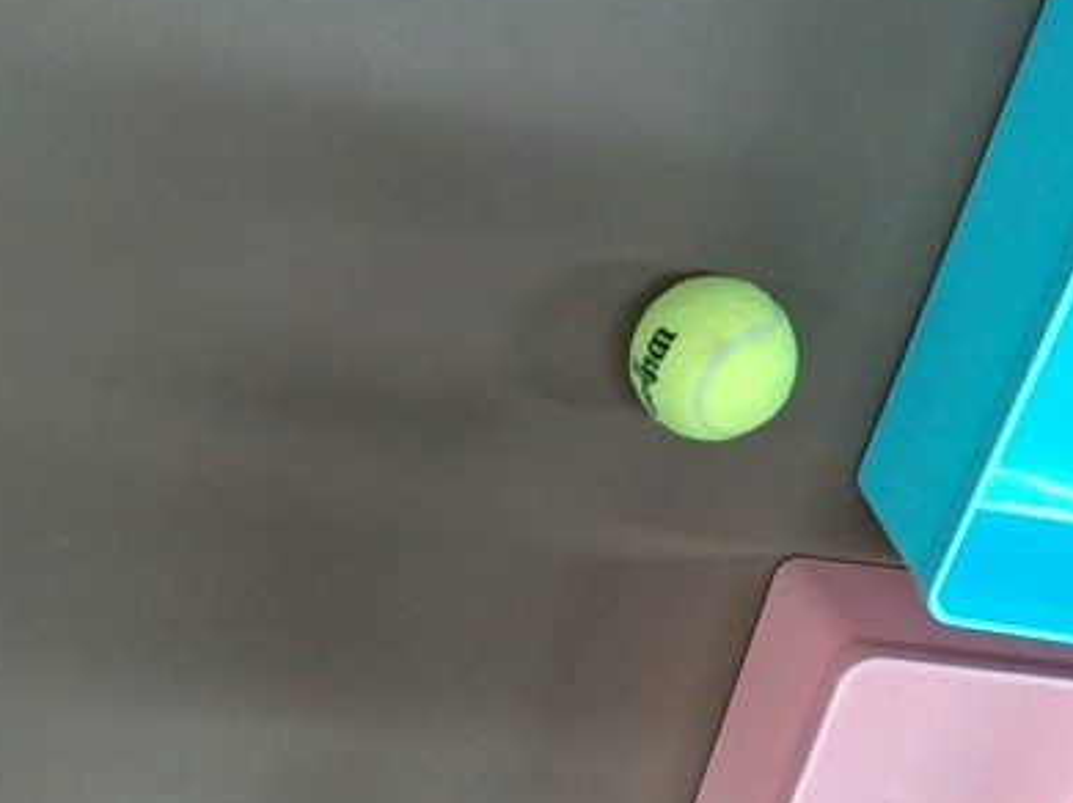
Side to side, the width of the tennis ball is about 6.8 centimeters.
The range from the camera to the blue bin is 37.9 centimeters.
